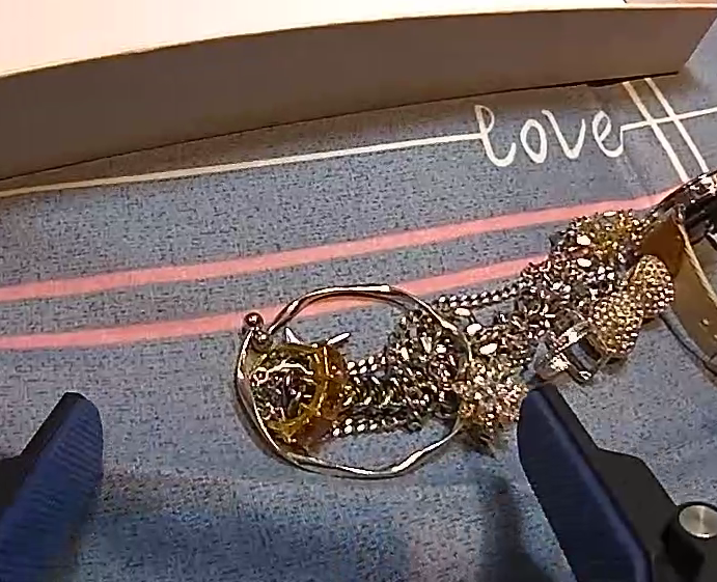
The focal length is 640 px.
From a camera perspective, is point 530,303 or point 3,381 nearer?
point 3,381

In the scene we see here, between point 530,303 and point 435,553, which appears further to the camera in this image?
point 530,303

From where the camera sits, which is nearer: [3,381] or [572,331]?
[3,381]

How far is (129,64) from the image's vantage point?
0.458 ft

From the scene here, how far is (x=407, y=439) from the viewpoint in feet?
0.47

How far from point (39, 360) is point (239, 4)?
13.8 cm

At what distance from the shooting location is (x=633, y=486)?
0.09m

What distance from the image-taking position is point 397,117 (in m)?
0.19

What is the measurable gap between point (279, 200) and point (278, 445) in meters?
0.07

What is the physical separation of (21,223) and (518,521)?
14.4 cm

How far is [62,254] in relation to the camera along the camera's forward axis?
150mm

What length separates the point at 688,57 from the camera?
0.23m

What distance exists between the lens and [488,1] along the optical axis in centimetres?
23.0

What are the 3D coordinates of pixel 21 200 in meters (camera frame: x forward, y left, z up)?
(0.154, 0.091, 0.023)

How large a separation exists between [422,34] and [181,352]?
0.11 m

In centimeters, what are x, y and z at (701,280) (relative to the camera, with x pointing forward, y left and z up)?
(16.0, -9.6, 0.1)

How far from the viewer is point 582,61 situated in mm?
208

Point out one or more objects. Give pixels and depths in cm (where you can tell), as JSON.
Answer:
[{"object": "silver bangle", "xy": [362, 464]}, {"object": "empty white shallow box", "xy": [292, 87], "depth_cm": 16.8}]
